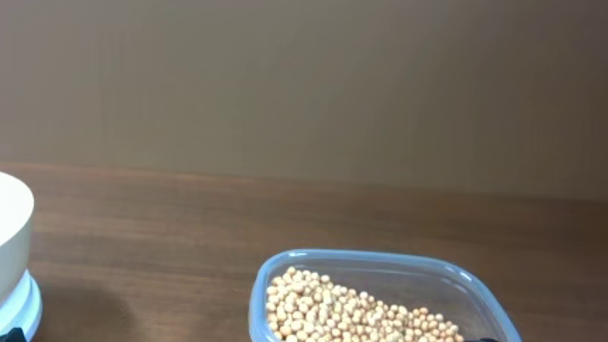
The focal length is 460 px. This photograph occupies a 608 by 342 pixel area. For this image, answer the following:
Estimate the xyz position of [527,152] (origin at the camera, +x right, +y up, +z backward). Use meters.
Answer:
(0.294, 0.023, -0.645)

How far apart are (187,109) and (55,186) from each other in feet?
0.64

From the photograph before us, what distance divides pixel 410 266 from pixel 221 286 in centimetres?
16.8

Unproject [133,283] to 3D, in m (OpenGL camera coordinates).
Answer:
(-0.154, -0.101, -0.392)

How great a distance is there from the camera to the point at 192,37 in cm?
55.6

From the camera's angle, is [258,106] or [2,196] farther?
[258,106]

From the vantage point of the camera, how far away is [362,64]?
58.4cm

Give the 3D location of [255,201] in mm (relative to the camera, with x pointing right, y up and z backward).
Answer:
(-61, -39, -564)

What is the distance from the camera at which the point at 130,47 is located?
555mm

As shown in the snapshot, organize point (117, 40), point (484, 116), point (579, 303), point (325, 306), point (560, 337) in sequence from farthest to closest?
point (484, 116)
point (117, 40)
point (579, 303)
point (560, 337)
point (325, 306)

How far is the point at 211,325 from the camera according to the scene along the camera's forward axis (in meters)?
0.36

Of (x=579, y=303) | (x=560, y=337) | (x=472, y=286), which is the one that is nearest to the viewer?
(x=472, y=286)

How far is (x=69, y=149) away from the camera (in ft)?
1.98

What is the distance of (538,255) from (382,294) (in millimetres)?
260

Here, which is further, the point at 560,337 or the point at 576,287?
the point at 576,287

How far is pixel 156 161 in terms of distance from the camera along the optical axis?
617 mm

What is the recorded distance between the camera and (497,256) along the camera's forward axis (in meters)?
0.51

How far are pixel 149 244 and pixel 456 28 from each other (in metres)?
0.43

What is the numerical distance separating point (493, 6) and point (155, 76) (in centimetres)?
41.4

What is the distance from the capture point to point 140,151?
24.01 inches

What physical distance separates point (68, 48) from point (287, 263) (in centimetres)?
42.2

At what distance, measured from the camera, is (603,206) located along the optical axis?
0.66m

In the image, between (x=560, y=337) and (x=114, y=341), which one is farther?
(x=560, y=337)
